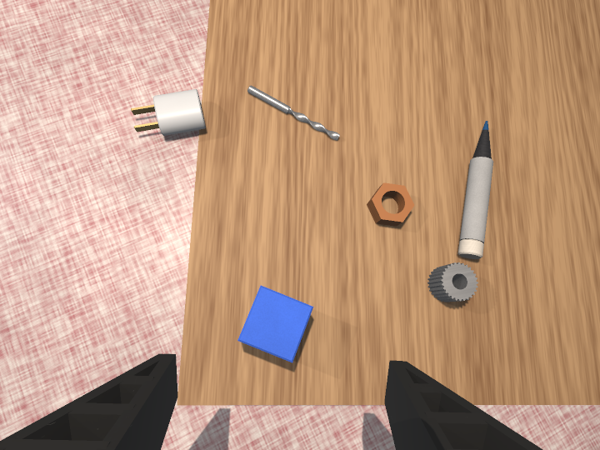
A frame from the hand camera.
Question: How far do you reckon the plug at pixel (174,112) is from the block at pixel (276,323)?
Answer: 15.0 centimeters

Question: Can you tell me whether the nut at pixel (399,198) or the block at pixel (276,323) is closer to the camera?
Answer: the block

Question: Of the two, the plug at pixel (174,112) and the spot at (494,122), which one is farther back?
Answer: the spot at (494,122)

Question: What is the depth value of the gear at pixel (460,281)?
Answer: 26.2 centimeters

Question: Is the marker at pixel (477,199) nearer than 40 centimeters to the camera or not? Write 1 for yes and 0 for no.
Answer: 1

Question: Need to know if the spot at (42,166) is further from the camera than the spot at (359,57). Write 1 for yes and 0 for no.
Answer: 0

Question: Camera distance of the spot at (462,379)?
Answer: 26.1 centimeters

